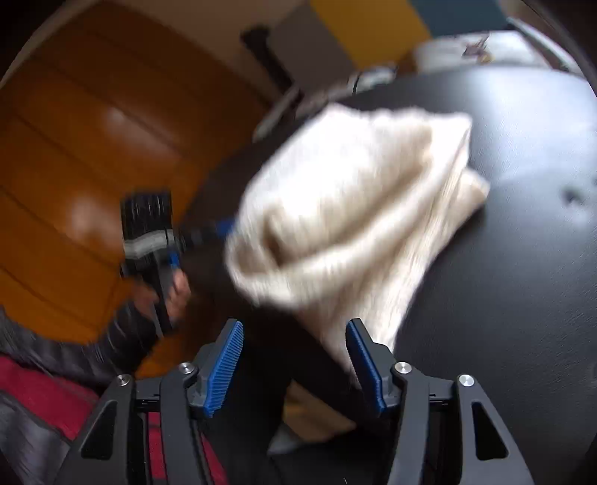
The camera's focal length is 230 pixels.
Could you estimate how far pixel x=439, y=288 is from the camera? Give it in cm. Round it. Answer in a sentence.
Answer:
The z-distance from the camera to pixel x=439, y=288 is 15 cm.
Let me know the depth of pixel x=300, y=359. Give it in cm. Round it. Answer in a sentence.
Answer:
In camera coordinates, pixel x=300, y=359 has a depth of 21 cm.
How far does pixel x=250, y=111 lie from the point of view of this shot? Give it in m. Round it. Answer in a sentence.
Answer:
Pixel x=250, y=111 lies at roughly 1.36 m from the camera.
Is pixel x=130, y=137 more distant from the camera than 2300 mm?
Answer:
no
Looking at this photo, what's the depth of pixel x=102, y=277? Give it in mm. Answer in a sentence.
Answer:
From where the picture was taken, pixel x=102, y=277 is about 1047 mm away.
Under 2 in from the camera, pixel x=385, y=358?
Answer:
no
